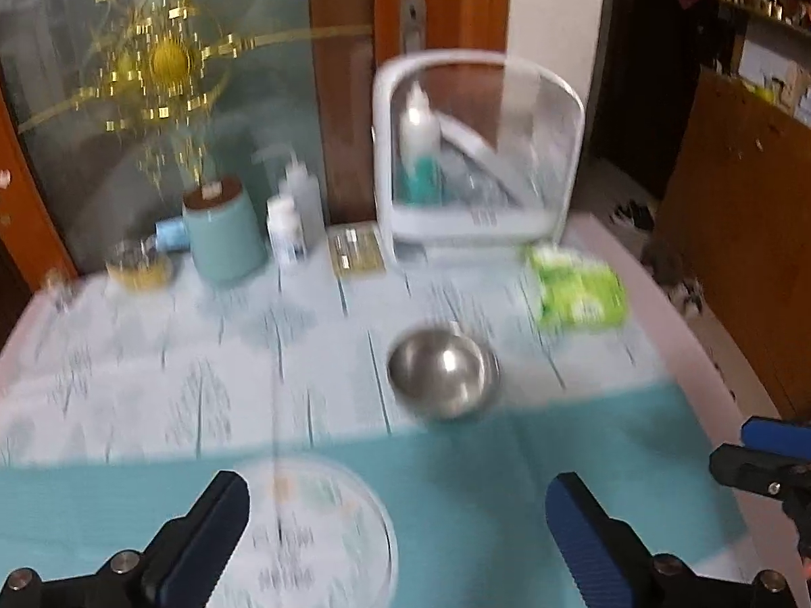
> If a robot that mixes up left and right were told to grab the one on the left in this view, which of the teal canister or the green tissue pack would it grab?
the green tissue pack
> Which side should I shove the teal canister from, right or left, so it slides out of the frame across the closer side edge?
right
